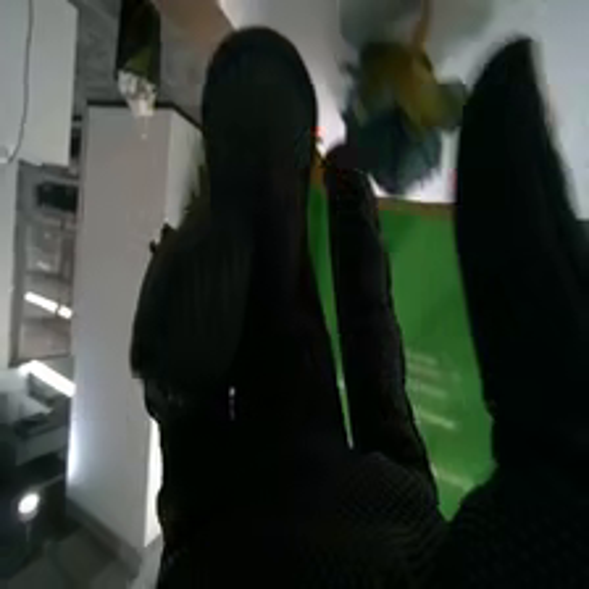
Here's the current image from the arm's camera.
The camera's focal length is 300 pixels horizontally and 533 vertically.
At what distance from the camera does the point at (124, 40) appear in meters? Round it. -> About 1.6 m from the camera.
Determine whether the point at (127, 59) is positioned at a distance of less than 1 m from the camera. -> nope
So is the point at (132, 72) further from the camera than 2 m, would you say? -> nope
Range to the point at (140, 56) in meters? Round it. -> About 1.6 m from the camera.
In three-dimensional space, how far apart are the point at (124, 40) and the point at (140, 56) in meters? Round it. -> Just about 0.1 m.
